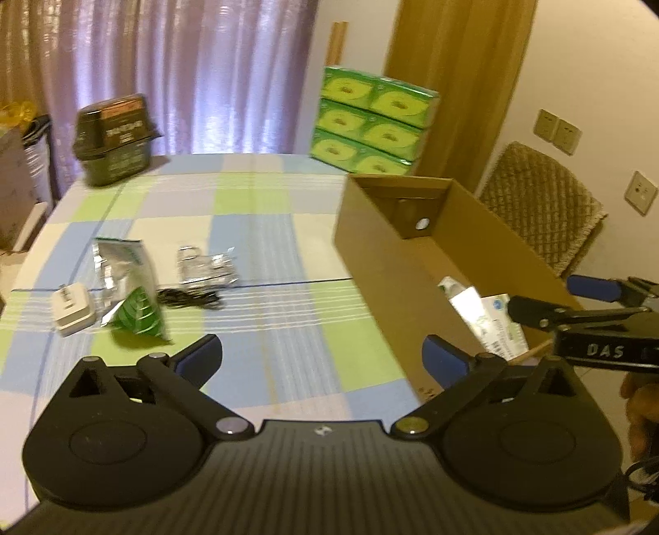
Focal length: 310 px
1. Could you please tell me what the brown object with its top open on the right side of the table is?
It is an open cardboard box with some packets inside.
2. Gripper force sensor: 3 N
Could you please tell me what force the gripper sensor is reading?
3 N
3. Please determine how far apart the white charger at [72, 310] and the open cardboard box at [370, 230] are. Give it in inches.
15.5 inches
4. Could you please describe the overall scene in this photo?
A table with a pastel checked tablecloth holds several small items, an open cardboard box and a stack of green boxes, with a shiny curtain behind it. Black gripper parts fill the bottom of the view, and another black device reaches in from the right, near part of a hand.
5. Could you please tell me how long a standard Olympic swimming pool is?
50 metres
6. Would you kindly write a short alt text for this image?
A robot gripper's view of household items on a checked tablecloth in an indoor room.
